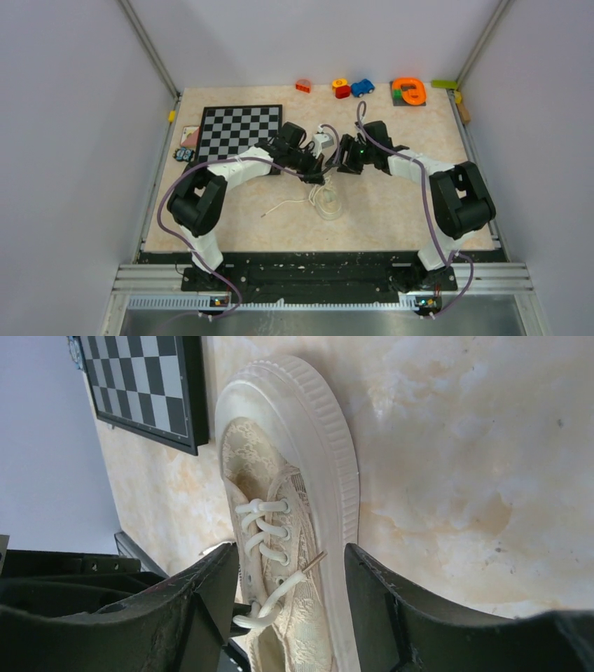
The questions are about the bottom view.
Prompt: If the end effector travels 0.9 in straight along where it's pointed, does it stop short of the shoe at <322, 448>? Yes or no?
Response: Yes

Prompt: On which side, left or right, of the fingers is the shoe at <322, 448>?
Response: Right

